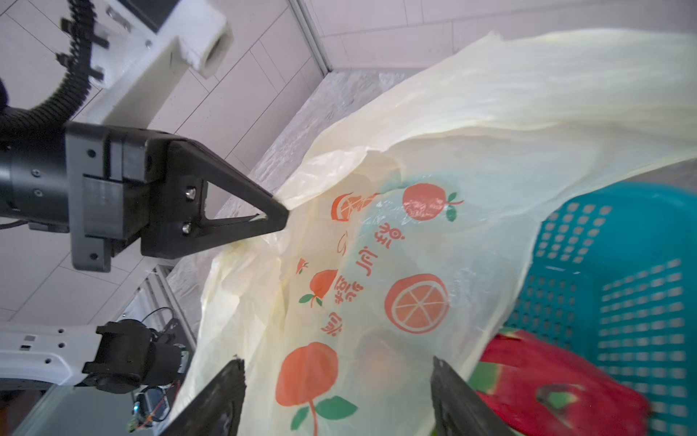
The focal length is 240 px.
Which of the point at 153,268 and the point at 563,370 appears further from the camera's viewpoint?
the point at 153,268

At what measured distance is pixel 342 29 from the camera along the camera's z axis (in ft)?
2.009

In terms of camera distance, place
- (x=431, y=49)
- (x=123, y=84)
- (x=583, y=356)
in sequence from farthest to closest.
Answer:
(x=431, y=49) → (x=583, y=356) → (x=123, y=84)

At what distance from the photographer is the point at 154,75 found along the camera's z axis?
139 millimetres

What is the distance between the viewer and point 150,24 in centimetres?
13.0

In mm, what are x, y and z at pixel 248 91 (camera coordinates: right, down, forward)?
(-244, -336, 652)

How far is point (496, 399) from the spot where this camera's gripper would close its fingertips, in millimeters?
158

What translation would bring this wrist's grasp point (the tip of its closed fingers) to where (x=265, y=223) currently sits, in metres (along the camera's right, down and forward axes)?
(-0.056, -0.052, 0.087)

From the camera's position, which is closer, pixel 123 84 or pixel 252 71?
pixel 123 84

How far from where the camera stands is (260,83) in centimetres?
66.2

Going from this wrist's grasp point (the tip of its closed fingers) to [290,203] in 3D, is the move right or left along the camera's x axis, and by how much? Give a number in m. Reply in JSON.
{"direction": "left", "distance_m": 0.038}

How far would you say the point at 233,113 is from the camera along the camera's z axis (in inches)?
25.66

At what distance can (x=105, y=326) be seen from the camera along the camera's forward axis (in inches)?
14.65

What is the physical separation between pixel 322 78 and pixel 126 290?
0.779 meters

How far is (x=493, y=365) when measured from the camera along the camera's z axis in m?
0.190

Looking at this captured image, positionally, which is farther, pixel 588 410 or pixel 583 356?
pixel 583 356

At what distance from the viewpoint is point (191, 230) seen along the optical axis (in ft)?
0.547

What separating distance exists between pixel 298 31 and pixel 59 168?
0.717 m

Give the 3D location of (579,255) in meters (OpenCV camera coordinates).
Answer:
(0.249, 0.028, 0.252)

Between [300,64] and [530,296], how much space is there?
749mm

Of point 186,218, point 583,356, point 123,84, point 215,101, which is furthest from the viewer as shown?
point 215,101

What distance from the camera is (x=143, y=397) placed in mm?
418

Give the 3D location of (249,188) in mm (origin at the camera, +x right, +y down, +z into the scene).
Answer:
(-62, -24, 168)

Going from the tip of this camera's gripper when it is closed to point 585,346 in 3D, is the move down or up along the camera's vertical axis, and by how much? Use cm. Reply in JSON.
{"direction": "down", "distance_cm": 5.8}

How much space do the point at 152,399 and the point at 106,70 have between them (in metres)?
0.490

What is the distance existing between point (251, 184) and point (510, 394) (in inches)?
9.15

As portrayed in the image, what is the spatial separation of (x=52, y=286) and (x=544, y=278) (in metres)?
0.893
